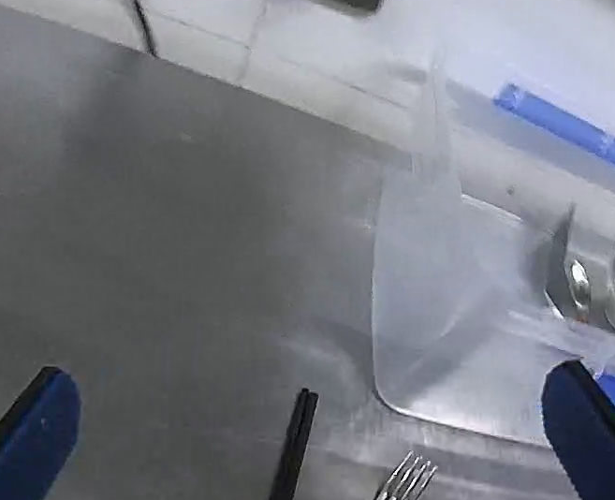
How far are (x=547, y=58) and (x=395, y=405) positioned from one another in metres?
0.301

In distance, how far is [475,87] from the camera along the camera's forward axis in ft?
1.503

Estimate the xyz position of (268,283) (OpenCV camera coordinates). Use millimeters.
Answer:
(-26, 22, 384)

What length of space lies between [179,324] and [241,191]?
12.4cm

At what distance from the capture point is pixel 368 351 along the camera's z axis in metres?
0.370

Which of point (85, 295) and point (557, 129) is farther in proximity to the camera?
point (557, 129)

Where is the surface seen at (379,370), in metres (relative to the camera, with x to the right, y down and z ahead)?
(0.045, 0.076, 0.355)

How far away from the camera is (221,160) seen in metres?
0.435

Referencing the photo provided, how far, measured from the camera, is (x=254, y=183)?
17.03 inches

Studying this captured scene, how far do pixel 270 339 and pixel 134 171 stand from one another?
15.6 centimetres

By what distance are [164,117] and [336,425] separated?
270 mm

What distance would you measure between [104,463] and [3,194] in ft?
0.631

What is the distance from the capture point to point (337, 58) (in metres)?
0.462

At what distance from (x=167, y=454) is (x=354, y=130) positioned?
0.331 meters

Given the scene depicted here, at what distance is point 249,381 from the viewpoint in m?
0.335

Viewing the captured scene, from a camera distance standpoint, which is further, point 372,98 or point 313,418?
point 372,98

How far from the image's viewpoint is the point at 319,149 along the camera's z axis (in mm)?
479

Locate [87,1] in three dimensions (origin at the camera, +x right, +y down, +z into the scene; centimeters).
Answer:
(-20.1, -22.4, 46.1)

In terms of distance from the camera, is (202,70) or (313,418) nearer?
(313,418)

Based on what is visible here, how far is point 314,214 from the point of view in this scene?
0.433 metres

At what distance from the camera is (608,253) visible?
1.739 ft
